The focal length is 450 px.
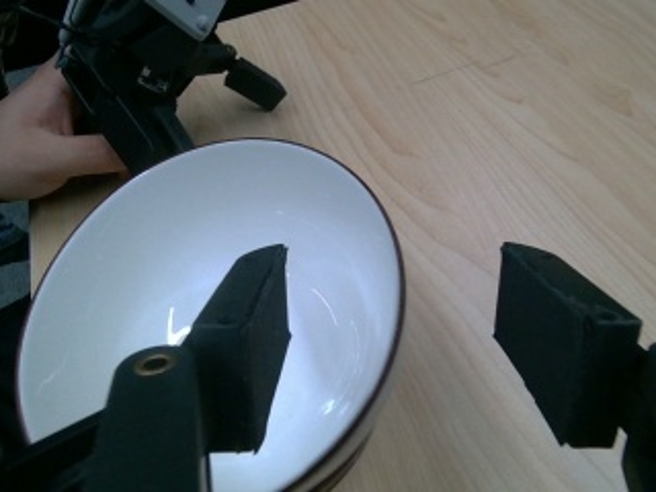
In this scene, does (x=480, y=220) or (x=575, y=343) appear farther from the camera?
(x=480, y=220)

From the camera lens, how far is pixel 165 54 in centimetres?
23.4

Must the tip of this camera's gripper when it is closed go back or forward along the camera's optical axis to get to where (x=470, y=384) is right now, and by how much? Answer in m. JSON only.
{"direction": "forward", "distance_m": 0.110}

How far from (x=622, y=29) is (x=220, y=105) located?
33.3cm

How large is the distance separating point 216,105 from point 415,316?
224 millimetres

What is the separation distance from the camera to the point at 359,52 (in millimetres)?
365

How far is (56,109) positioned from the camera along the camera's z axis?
0.264 meters

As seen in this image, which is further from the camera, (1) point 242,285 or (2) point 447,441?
(2) point 447,441

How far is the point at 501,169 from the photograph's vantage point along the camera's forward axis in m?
0.290

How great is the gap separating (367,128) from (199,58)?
0.391ft

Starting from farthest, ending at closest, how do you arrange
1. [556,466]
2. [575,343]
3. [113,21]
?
[113,21] > [556,466] > [575,343]

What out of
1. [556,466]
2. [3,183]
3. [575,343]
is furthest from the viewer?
[3,183]

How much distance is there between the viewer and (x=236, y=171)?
0.591 ft

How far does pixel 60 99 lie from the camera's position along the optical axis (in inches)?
10.40

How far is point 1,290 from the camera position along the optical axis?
95.2 cm

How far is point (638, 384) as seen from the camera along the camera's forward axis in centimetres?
6.7

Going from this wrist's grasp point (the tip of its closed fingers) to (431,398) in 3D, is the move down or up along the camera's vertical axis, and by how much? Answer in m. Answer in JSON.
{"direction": "down", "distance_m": 0.070}

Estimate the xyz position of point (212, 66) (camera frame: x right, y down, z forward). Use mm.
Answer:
(-76, -118, 298)

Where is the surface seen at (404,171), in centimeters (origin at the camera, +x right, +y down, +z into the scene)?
(5.2, -5.0, 29.6)

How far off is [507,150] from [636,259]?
10.5 cm

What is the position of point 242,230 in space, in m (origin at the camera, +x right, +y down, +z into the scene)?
(-0.035, -0.006, 0.186)

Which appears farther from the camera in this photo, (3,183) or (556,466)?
(3,183)

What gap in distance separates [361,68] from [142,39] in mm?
178

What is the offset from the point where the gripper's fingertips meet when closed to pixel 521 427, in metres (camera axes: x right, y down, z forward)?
(0.077, 0.081, 0.097)

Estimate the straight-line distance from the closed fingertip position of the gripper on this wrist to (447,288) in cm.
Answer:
14.8

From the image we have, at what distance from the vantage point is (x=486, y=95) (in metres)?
0.326

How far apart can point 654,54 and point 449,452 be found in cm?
34.3
